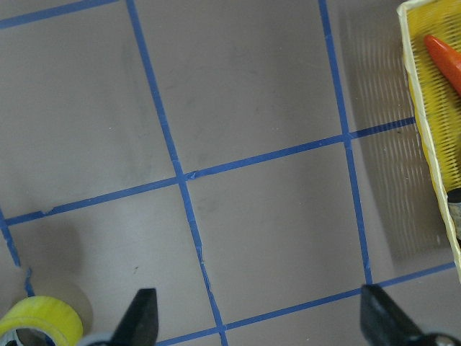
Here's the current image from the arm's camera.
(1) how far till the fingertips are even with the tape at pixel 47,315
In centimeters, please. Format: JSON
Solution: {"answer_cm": 26.2}
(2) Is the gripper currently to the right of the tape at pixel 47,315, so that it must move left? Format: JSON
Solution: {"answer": true}
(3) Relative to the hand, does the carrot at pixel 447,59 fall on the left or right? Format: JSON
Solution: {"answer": "right"}
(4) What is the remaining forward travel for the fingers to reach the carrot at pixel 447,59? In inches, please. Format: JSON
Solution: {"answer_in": 11.6}
